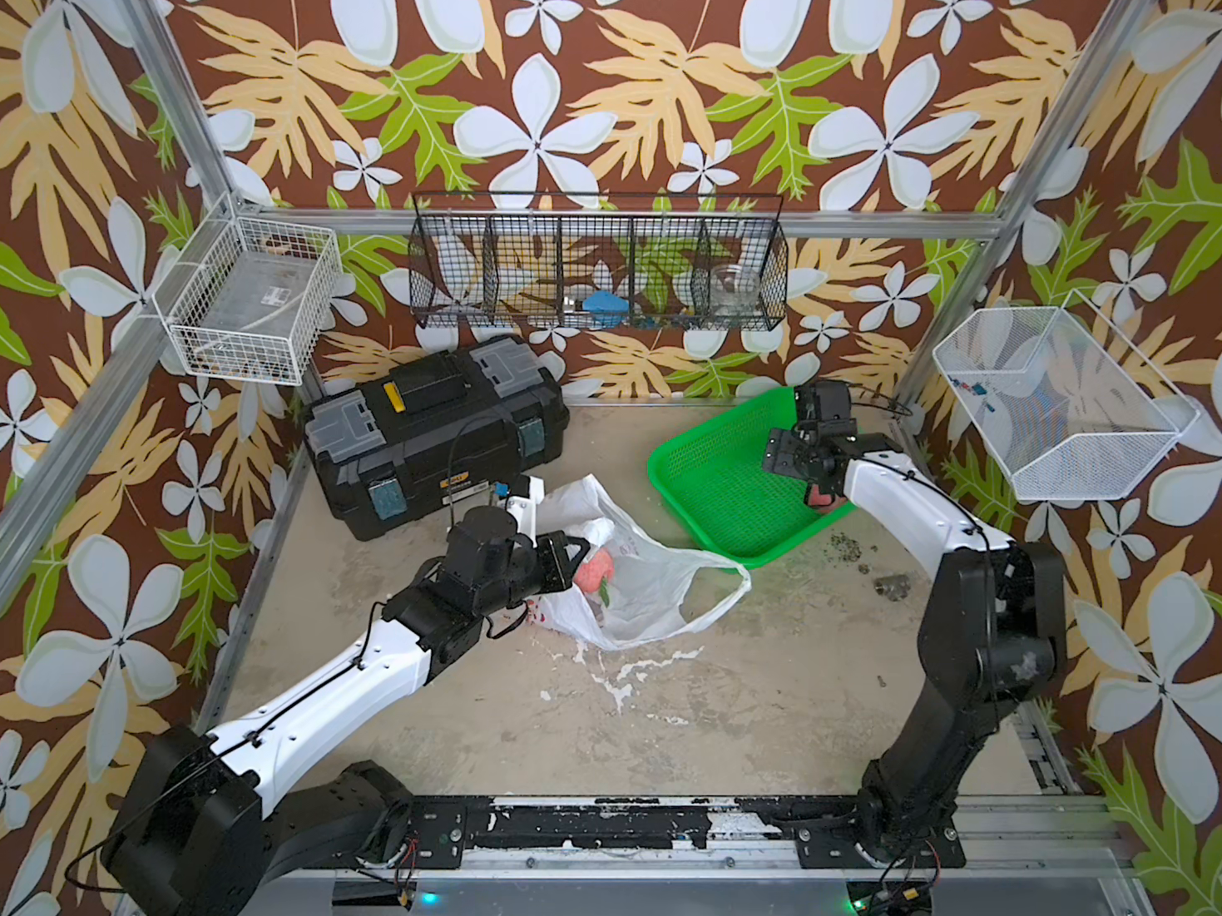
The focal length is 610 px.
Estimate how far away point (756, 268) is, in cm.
99.0
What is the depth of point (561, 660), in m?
0.902
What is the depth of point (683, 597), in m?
0.872
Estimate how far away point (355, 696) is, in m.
0.499
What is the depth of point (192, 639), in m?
0.873
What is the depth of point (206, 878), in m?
0.394
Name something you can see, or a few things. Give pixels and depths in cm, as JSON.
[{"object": "blue object in rear basket", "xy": [606, 308], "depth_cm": 96.1}, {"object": "black base rail", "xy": [818, 833], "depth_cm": 75.5}, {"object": "black wire basket", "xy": [531, 260], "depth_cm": 99.5}, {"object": "black tool case", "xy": [388, 454], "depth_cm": 92.0}]
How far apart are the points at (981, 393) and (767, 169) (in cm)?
46.0
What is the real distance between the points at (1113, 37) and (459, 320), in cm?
99.3
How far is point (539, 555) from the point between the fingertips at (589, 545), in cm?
10.3
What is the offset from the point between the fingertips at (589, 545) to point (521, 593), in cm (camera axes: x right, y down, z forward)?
-7.8, 3.9, -10.9
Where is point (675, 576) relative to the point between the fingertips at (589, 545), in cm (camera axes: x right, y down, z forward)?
12.7, 6.0, 9.9
